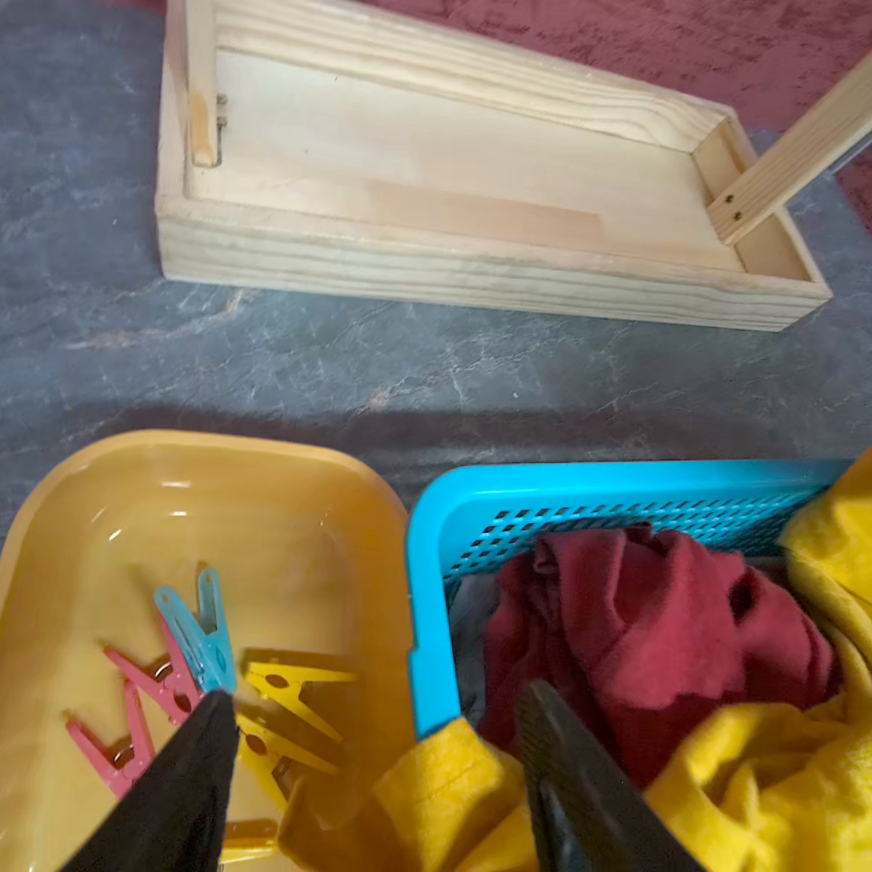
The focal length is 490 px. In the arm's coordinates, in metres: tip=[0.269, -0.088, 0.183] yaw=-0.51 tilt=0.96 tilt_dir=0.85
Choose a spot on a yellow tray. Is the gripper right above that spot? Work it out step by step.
Yellow tray: at (158, 503)
Going straight down, the gripper lands at: (282, 699)
Gap right in the picture: about -0.070 m
Gap up in the picture: about 0.081 m
Picture right, in the arm's axes = (cos(yaw), sin(yaw)) = (cos(-0.51), sin(-0.51)) = (0.873, -0.488)
Picture up, in the arm's axes = (-sin(yaw), cos(yaw)) = (0.488, 0.873)
Move = gap right * picture right + gap up * picture up = -0.070 * (0.873, -0.488) + 0.081 * (0.488, 0.873) = (-0.022, 0.105) m
New position = tip + move = (0.269, -0.088) + (-0.022, 0.105) = (0.247, 0.017) m
Distance to move = sqrt((-0.022)^2 + 0.105^2) = 0.107 m
Lined up (within 0.02 m)? 0.107 >= 0.02, so no
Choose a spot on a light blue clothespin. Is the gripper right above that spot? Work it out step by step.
Light blue clothespin: at (202, 637)
Going straight down, the gripper lands at: (282, 699)
Gap right in the picture: about -0.040 m
Gap up in the picture: about 0.025 m
Picture right, in the arm's axes = (cos(yaw), sin(yaw)) = (cos(-0.51), sin(-0.51)) = (0.873, -0.488)
Picture up, in the arm's axes = (-sin(yaw), cos(yaw)) = (0.488, 0.873)
Move = gap right * picture right + gap up * picture up = -0.040 * (0.873, -0.488) + 0.025 * (0.488, 0.873) = (-0.023, 0.041) m
New position = tip + move = (0.269, -0.088) + (-0.023, 0.041) = (0.246, -0.047) m
Distance to move = sqrt((-0.023)^2 + 0.041^2) = 0.047 m
Lined up (within 0.02 m)? 0.047 >= 0.02, so no
